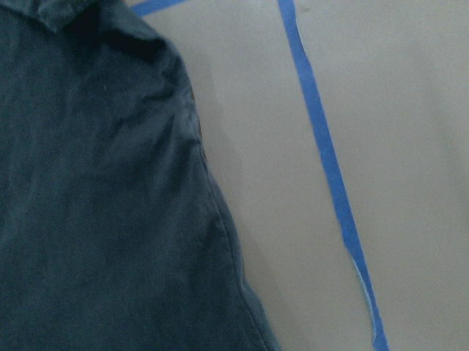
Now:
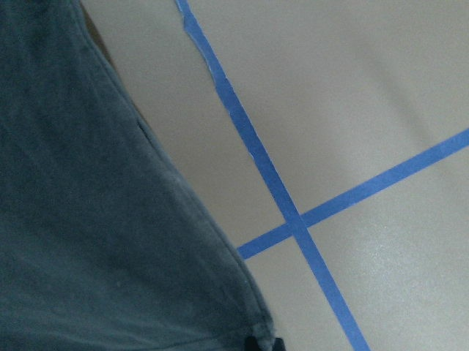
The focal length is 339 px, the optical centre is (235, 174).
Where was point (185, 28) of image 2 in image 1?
[371, 342]
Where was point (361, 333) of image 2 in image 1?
out of view
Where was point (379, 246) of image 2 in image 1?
out of view
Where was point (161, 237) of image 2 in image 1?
out of view
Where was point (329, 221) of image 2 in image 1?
out of view
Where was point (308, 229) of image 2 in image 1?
out of view
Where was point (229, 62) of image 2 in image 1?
out of view
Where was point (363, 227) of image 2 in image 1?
out of view
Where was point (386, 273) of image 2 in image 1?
out of view
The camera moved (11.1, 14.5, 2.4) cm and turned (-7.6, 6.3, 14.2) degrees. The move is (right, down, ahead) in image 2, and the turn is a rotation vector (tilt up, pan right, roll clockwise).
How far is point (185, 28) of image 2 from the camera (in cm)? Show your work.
In image 1: (371, 342)
Lens distortion: small
Without the rotation = (371, 342) rotated by (7.6, -6.3, -14.2) degrees = (353, 254)
Shift in y = 254 - 28 = 226 px
Pixels from centre = 254 - 174 = 80 px
Depth = (focal length · move down - pixels from centre · move ahead) / shift = (339 · 14.5 - 80 · 2.4) / 226 = (4915.5 - 192) / 226 = 4723.5 / 226 = 20.9 cm
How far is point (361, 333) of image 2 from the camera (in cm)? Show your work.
In image 1: out of view, so can't triangulate
Depth by eye ≈ 23.0 cm
